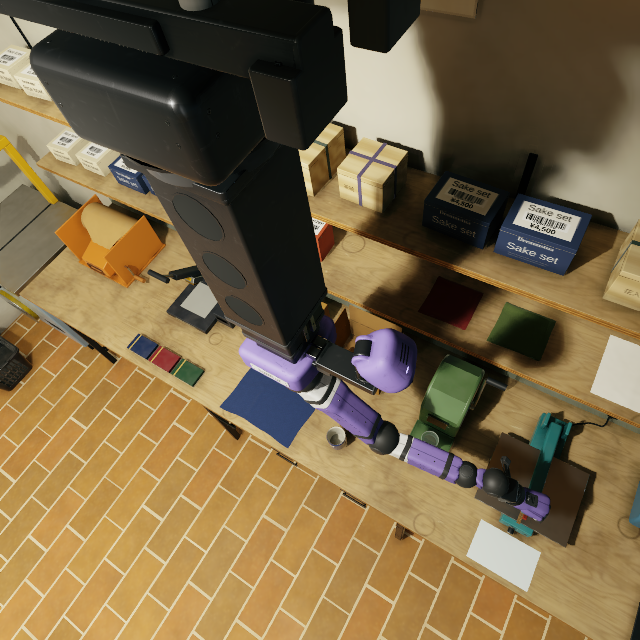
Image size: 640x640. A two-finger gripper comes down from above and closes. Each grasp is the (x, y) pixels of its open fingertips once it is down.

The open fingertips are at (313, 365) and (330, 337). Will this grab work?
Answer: Yes

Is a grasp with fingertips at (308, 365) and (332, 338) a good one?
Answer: Yes

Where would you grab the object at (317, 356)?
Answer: [[308, 364], [331, 337]]

